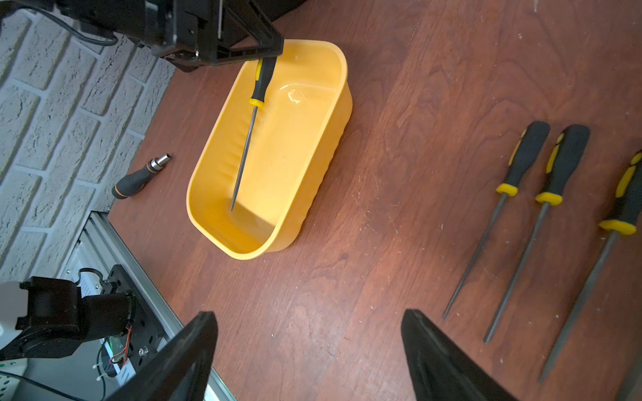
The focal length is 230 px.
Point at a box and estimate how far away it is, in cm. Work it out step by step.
Location: (313, 173)
Edges: (223, 251), (319, 40)
Size in pixels = sqrt((319 - 223)**2 + (251 - 40)**2) = 232 px
Physical size ~ 24.3 cm
Distance = focal length * physical size / size in pixels = 230 * 24.3 / 232 = 24.1 cm
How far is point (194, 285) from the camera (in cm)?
34.6
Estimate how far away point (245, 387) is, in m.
0.27
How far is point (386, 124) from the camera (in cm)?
26.3
